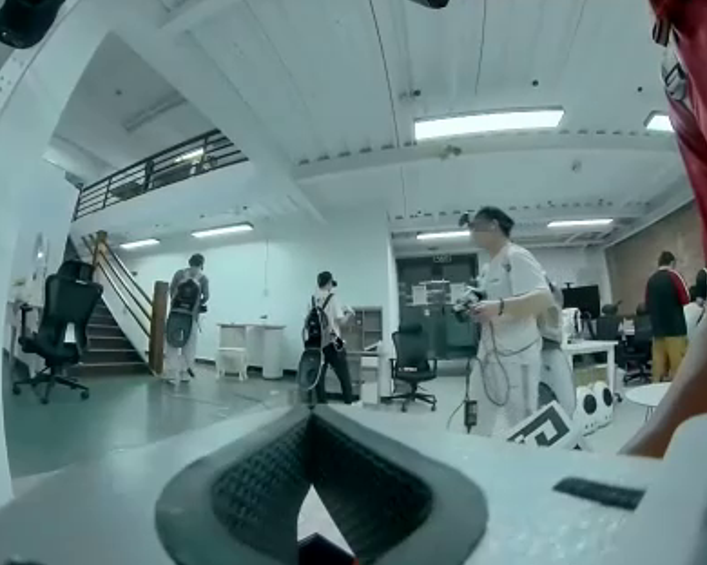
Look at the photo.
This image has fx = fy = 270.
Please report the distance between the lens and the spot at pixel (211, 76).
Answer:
~1.59 metres
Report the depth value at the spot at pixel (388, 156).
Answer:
~2.86 metres
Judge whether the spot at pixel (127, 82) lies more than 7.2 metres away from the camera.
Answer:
No
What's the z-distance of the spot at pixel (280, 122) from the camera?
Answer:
~2.35 metres
